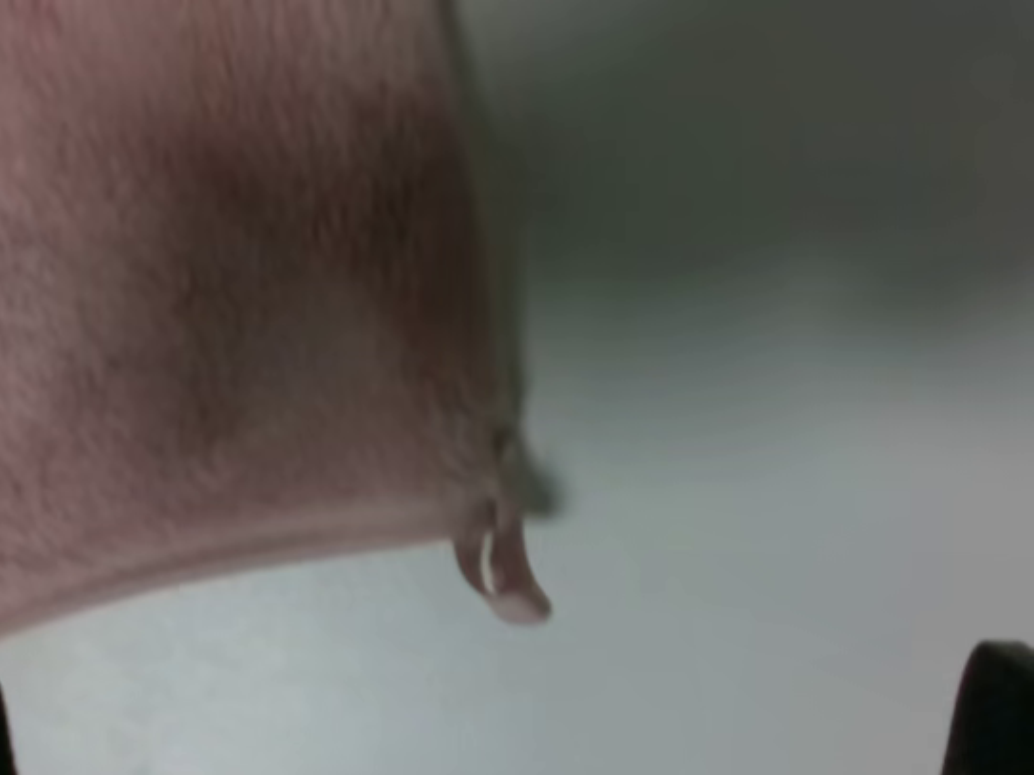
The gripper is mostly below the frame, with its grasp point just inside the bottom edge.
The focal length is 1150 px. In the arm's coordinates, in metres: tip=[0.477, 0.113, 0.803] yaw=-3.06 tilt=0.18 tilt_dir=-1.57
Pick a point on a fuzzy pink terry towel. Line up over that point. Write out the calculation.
Fuzzy pink terry towel: pixel (153, 315)
Where the gripper would land: (445, 559)
Gap right in the image ≈ -0.044 m
Gap up in the image ≈ 0.040 m
Image right, in the arm's axes = (cos(yaw), sin(yaw)) = (cos(-3.06), sin(-3.06)) = (-0.997, -0.082)
Image up, in the arm's axes = (-sin(yaw), cos(yaw)) = (0.082, -0.997)
Move = gap right × image right + gap up × image up = -0.044 × (-0.997, -0.082) + 0.040 × (0.082, -0.997) = (0.047, -0.036) m
New position = tip + move = (0.477, 0.113) + (0.047, -0.036) = (0.524, 0.077) m
Distance to move = √(0.047² + (-0.036)²) = 0.059 m
Already lined up (within 0.02 m)? 0.059 ≥ 0.02, so no
